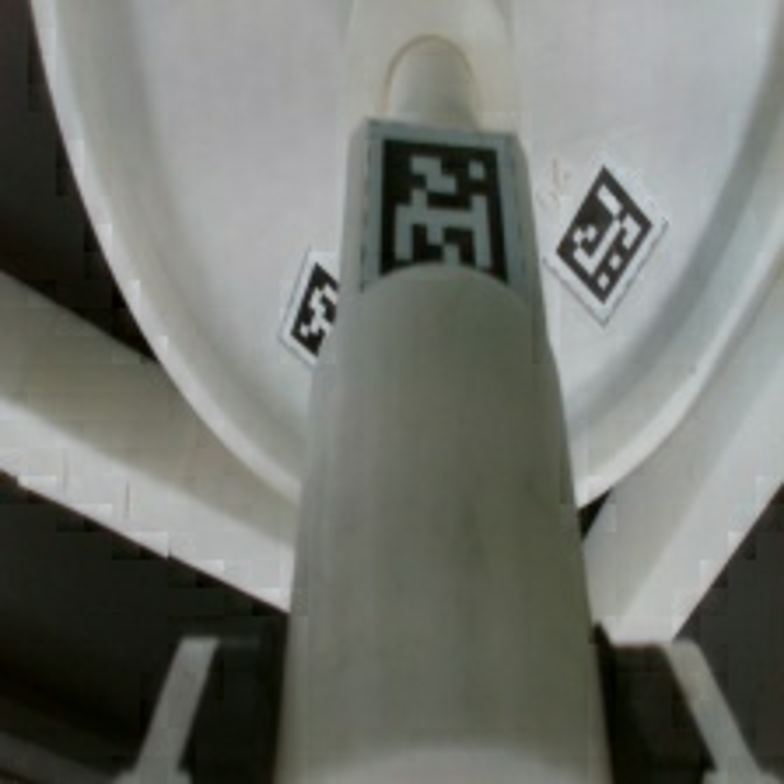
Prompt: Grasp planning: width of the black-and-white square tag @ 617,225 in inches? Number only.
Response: 1.0

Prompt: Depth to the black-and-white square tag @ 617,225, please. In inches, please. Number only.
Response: 6.6

